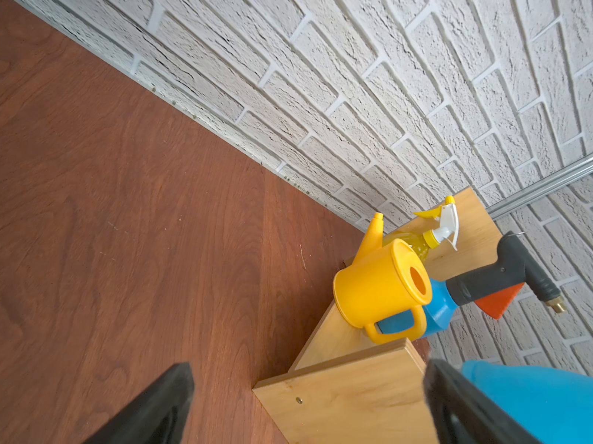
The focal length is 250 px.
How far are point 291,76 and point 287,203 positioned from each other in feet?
0.770

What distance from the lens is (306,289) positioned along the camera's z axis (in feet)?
1.545

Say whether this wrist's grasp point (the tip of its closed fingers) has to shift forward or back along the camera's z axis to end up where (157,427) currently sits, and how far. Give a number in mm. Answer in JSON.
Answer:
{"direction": "back", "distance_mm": 21}

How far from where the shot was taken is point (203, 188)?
0.426m

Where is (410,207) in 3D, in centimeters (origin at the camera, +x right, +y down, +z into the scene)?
(34.6, -4.1, 74.0)

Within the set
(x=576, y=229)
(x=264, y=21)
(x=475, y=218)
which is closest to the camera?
(x=264, y=21)

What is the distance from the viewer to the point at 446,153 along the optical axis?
0.601 meters

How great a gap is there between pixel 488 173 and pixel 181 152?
74.4 centimetres

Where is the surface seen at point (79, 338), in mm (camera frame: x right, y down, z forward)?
(-203, 102, 243)

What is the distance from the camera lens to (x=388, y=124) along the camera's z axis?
1.786 feet

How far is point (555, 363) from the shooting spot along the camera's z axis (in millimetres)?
524

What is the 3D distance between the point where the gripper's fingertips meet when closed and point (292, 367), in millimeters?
226

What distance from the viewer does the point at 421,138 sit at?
0.569m

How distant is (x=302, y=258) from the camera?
508mm

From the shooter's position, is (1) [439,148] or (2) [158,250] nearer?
(2) [158,250]

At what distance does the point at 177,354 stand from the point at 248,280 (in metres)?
0.136

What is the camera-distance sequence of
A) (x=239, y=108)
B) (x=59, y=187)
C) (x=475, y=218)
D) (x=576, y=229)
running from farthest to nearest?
1. (x=576, y=229)
2. (x=239, y=108)
3. (x=475, y=218)
4. (x=59, y=187)

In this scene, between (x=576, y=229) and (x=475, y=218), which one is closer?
(x=475, y=218)

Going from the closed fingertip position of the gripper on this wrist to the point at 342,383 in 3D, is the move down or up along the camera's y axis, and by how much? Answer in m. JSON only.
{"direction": "down", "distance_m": 0.091}

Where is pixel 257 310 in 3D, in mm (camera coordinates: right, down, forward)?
(-58, 126, 379)

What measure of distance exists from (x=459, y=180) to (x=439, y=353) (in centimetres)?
48.2

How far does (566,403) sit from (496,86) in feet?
1.729

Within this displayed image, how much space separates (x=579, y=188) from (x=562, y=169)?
0.060m

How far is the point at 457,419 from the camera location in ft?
0.233

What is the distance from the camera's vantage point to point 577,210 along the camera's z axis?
594mm

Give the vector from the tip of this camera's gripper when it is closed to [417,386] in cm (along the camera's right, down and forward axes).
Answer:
(9.1, 7.0, 9.7)

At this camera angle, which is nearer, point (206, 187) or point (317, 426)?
point (317, 426)
